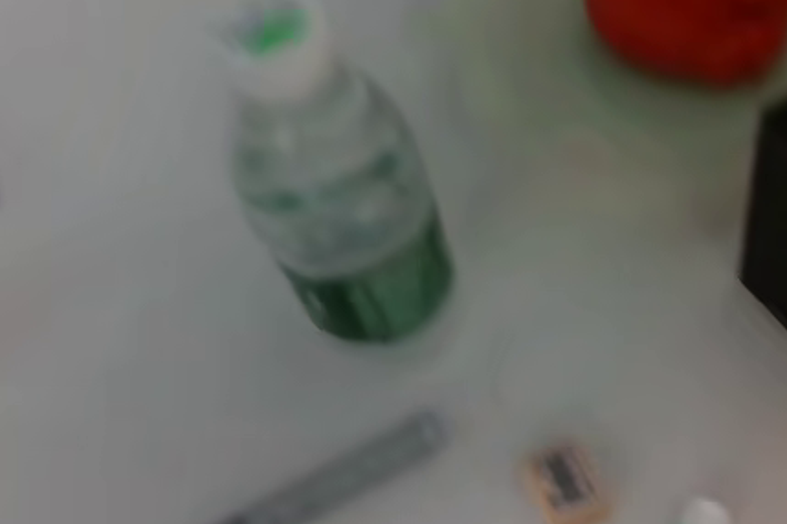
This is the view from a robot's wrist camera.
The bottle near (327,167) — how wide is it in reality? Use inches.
About 2.2 in.
